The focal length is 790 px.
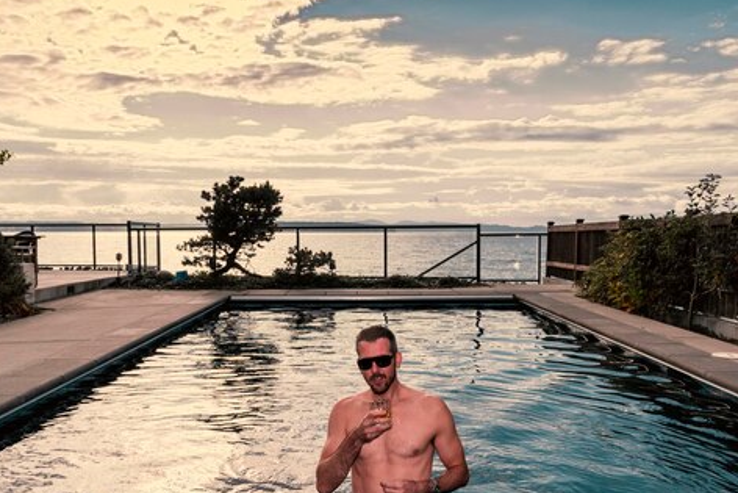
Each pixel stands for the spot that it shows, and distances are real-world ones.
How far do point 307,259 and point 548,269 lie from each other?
26.8 feet

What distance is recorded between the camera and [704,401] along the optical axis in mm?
9037

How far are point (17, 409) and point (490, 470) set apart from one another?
195 inches

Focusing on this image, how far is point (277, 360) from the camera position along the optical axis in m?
12.2

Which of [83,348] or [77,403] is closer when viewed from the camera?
[77,403]

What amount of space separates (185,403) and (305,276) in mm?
13770

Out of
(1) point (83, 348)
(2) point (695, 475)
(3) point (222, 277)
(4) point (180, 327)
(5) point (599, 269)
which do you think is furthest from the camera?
(3) point (222, 277)

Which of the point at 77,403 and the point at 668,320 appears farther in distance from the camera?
the point at 668,320

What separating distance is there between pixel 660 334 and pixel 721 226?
2357 mm

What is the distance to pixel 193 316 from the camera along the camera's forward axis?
646 inches

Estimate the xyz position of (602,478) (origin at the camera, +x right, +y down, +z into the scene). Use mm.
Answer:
(2016, 1996, 6717)

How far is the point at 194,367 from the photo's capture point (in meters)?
11.6

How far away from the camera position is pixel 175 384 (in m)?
10.4

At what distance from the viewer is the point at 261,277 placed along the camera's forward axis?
23.8 metres

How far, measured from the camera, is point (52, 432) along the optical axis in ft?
26.0

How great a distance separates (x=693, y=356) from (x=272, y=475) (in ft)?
22.3

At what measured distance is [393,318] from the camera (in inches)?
690

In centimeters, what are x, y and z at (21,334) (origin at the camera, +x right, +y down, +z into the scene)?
(-586, 148, 1333)

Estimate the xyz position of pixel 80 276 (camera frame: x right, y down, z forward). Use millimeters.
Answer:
(-8805, 915, 24214)

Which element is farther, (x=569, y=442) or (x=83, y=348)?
(x=83, y=348)

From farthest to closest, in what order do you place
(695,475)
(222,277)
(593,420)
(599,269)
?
1. (222,277)
2. (599,269)
3. (593,420)
4. (695,475)

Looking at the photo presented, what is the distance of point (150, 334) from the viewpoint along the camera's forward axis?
13347 millimetres

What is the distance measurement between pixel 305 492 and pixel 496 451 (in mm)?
2109
